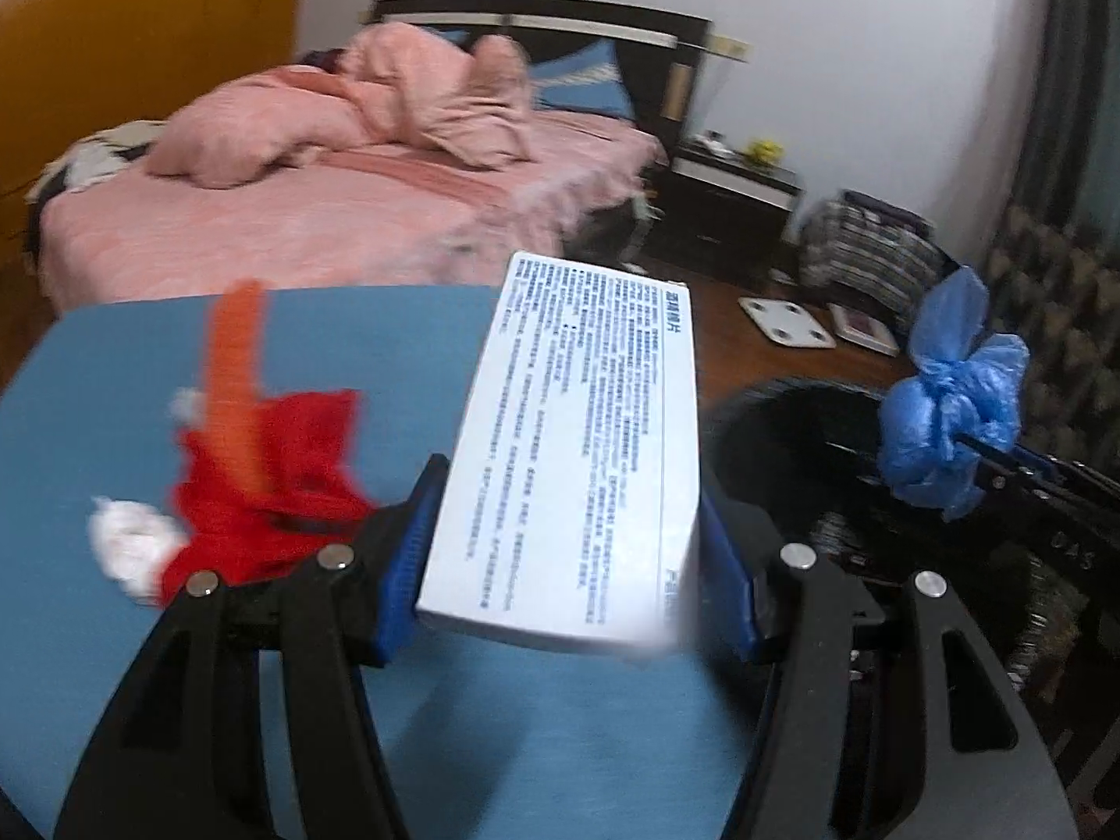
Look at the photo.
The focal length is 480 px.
> What gripper opening do I need for the white printed box @ (574, 453), in millimetres?
56 millimetres
> quick check: the orange strip @ (234, 375) or the white printed box @ (574, 453) closer to cam?
the white printed box
> Hey, which is nearer the camera, the bin @ (792, 414) or the red cloth @ (269, 500)?
the red cloth
